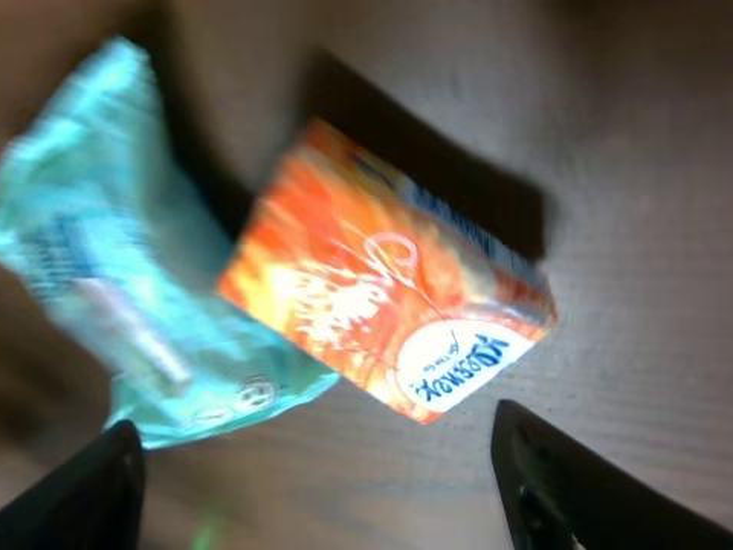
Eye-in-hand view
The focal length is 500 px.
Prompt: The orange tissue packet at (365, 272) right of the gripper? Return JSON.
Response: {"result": true}

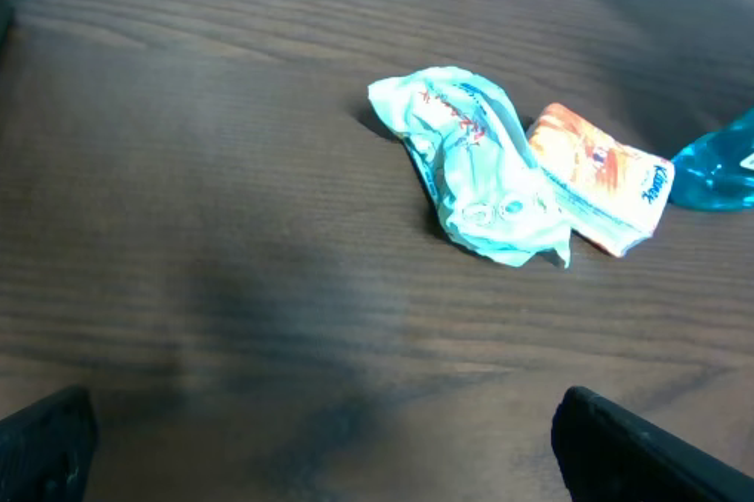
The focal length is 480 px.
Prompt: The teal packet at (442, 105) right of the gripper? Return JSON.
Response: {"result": true}

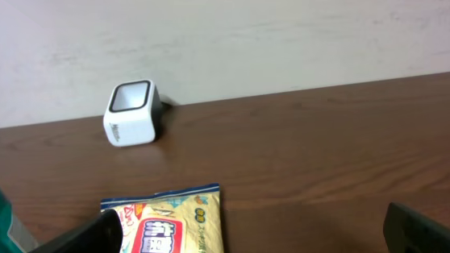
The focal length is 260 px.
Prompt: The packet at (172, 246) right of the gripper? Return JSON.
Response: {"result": false}

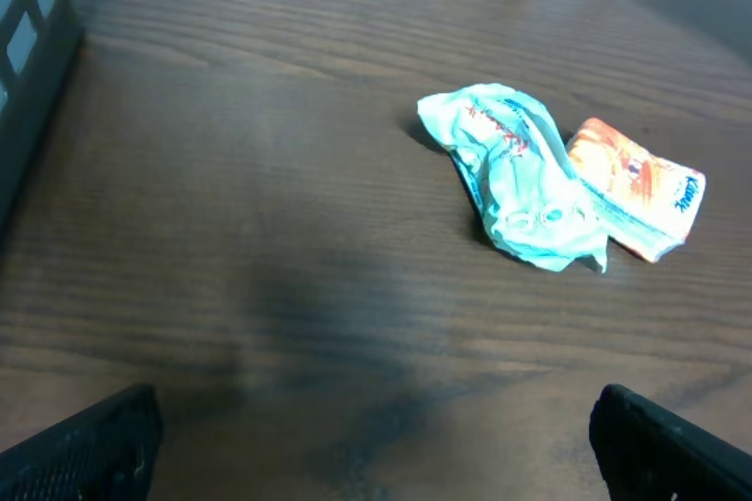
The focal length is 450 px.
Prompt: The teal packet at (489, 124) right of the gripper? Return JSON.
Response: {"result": true}

